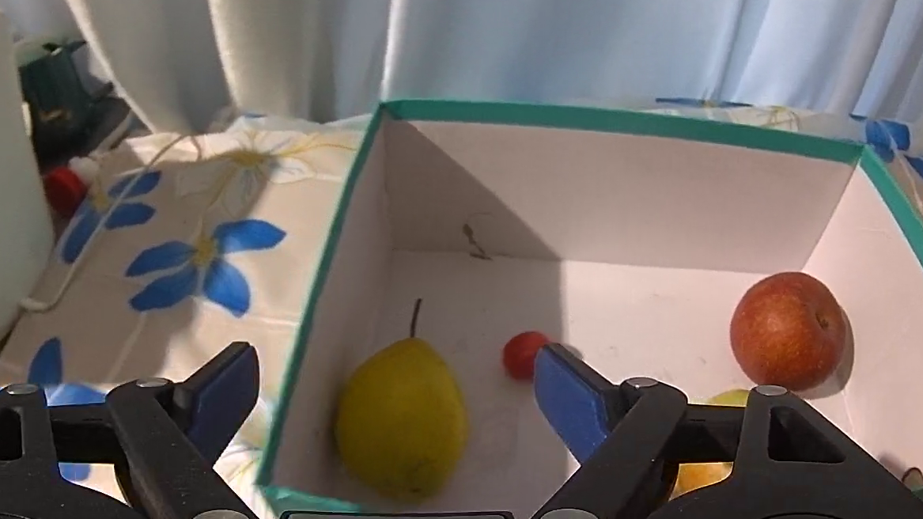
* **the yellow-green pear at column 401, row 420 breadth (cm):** 5.7
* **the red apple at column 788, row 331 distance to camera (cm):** 24.0
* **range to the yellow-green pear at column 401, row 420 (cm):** 22.4
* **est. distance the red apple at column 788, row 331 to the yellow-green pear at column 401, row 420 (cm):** 19.3
